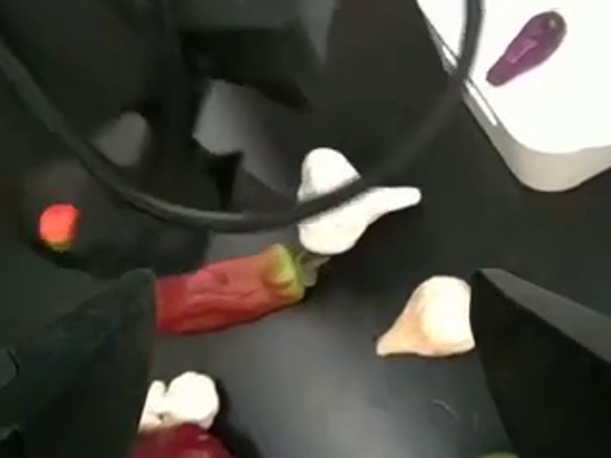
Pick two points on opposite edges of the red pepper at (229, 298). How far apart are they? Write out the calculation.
Actual span ≈ 4.1 cm
Opposite edges: (218, 261), (237, 324)
Span in pixels = √((237 − 218)² + (324 − 261)²) = 66 px
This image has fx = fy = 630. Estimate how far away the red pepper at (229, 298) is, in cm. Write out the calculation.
Distance from the camera = focal length × actual span ÷ span in pixels = 630 × 4.1 ÷ 66 = 39.1 cm
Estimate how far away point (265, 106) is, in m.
0.463
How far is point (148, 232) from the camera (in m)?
0.227
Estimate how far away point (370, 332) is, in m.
0.381
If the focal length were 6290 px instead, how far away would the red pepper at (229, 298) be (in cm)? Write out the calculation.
Distance from the camera = focal length × actual span ÷ span in pixels = 6290 × 4.1 ÷ 66 = 390.7 cm
